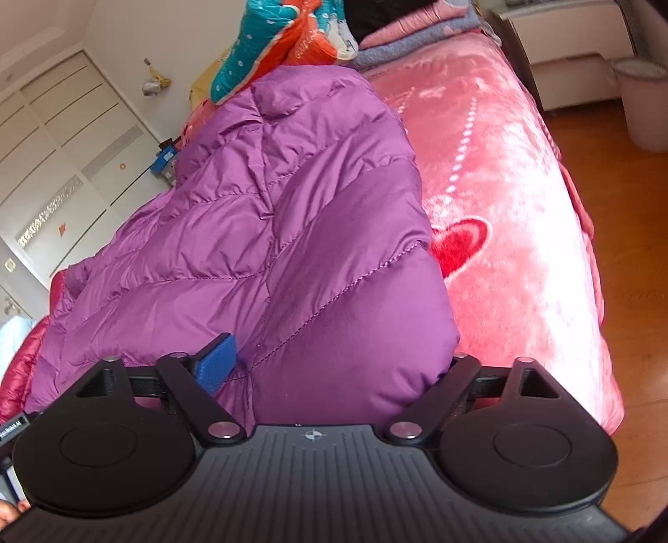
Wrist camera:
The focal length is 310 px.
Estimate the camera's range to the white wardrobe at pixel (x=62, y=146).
1.74 m
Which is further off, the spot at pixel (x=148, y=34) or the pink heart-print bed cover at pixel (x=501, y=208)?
the spot at pixel (x=148, y=34)
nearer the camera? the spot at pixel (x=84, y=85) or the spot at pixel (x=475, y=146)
the spot at pixel (x=475, y=146)
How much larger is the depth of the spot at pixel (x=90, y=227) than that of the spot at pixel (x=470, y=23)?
1.19 m
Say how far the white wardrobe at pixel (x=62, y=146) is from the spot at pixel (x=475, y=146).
2.78 m
